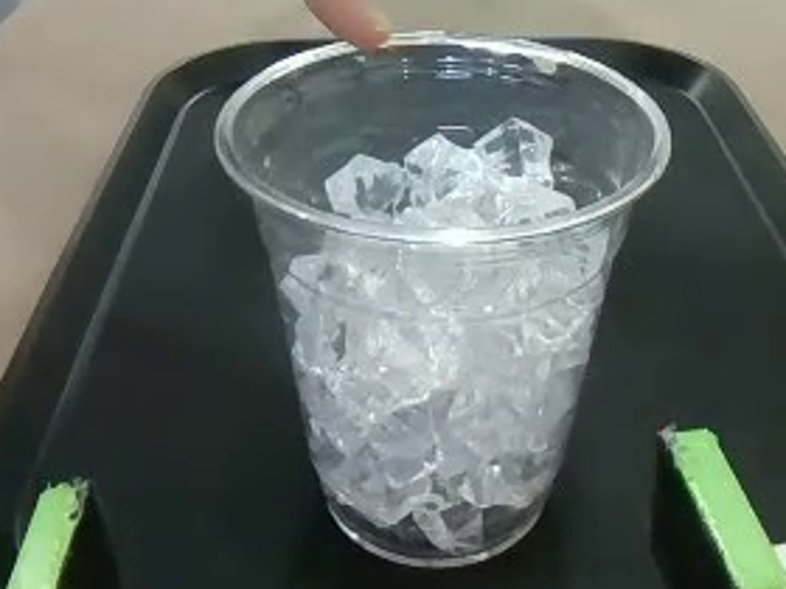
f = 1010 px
[request] Which half of the picture (right or left) would you mask so that the part of the tray located at [150, 385] stays visible?
[reply] right
[request] For someone behind the camera facing the same way, is the tray located at [150, 385] on their left-hand side?
[reply] yes
